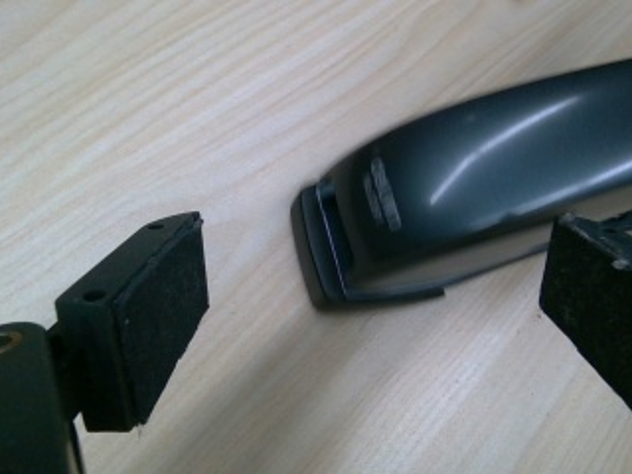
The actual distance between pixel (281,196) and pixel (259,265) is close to 0.030 m.
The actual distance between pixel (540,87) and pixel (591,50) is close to 0.158 m.
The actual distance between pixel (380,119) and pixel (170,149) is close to 0.090 m.
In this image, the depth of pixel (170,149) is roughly 0.171 m.
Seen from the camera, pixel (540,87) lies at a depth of 0.120 m.
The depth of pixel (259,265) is 0.160 m.
